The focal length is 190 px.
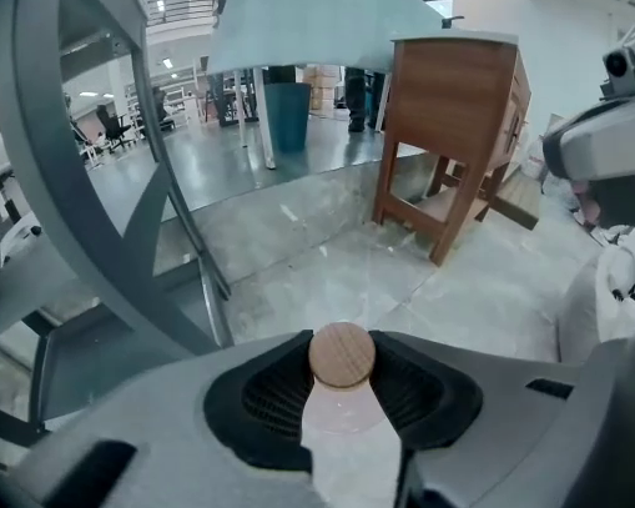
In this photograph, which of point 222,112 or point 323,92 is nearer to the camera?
point 222,112

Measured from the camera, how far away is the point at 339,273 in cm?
67.5

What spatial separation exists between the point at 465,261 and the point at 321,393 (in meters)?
0.739

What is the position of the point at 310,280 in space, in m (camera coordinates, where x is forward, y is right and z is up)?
(0.664, -0.027, -0.093)

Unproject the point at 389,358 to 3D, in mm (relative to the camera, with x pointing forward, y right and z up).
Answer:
(72, 30, -45)

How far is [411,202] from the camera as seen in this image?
3.357 ft

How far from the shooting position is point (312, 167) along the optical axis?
619 mm

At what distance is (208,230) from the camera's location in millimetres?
502

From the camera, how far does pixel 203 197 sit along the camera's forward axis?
1.602ft

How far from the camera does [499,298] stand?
0.513 metres

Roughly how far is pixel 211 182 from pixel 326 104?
476.2 centimetres

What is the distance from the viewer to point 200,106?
3.636 m

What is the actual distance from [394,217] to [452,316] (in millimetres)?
567

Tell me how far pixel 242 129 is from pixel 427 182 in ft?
3.667

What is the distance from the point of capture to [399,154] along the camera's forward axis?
752mm

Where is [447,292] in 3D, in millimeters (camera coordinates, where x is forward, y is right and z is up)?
(571, 452, -145)

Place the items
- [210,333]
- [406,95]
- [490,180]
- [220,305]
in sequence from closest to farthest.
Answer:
[210,333] → [220,305] → [406,95] → [490,180]

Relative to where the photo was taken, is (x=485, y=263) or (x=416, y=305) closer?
(x=416, y=305)

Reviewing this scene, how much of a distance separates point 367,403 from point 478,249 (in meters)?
0.818

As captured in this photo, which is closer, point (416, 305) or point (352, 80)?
point (416, 305)

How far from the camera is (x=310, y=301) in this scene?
60.1 centimetres

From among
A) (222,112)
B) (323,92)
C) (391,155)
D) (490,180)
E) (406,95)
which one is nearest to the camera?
(406,95)

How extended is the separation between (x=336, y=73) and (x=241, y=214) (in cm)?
535.2
